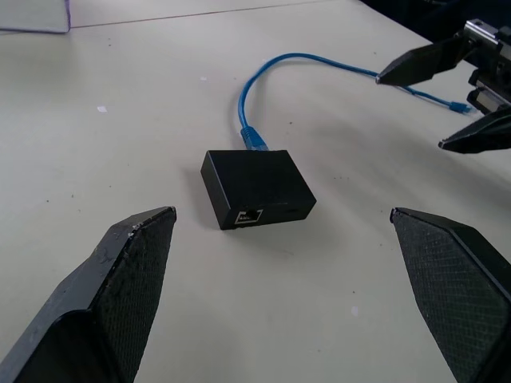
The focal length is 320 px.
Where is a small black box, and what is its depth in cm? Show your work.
Position in the image: (256, 187)
Edges: (207, 191), (302, 179)
Apparent span = √((302 − 207)² + (191 − 179)²) = 96 px
Actual span ≈ 5.7 cm
Depth = focal length × actual span / apparent span = 320 × 5.7 / 96 = 19.0 cm
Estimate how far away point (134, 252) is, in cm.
7.0
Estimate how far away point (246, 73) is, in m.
0.29
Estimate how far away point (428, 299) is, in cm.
8.1
